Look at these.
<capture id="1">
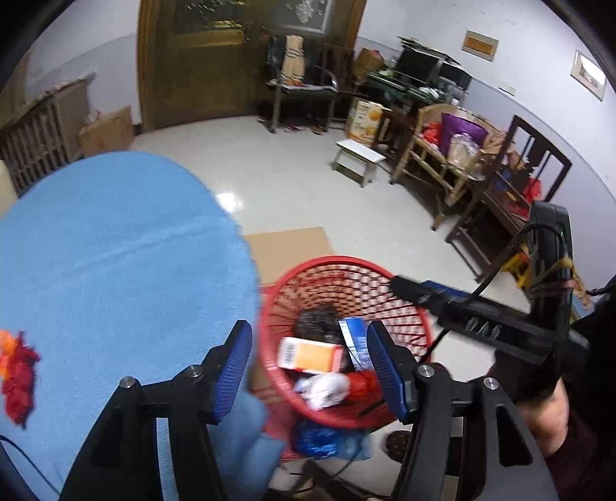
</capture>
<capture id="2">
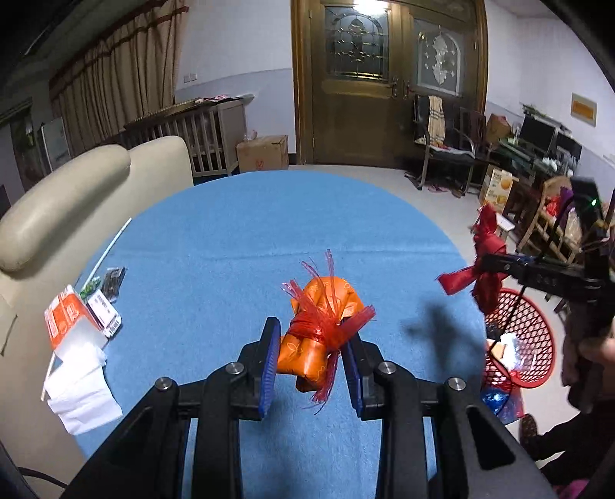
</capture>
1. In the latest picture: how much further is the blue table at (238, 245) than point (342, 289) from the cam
0.30 m, approximately.
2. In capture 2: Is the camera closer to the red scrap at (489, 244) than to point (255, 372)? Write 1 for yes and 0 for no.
0
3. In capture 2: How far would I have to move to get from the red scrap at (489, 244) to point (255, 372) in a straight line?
My estimate is 0.26 m.
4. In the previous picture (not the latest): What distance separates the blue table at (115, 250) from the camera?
I'd estimate 0.24 m.
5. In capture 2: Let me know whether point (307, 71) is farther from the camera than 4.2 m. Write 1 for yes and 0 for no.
0
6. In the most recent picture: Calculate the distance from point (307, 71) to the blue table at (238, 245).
That's roughly 2.40 m.
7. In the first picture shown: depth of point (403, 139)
Roughly 1.56 m from the viewpoint.
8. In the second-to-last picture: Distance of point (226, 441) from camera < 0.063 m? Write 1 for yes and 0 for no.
0
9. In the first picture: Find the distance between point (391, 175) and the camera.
Estimated at 1.74 m.
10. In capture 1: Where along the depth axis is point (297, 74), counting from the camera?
Depth: 1.77 m.
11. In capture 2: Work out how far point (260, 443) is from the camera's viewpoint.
I'd estimate 0.19 m.
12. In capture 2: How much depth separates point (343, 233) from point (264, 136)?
Roughly 1.85 m.
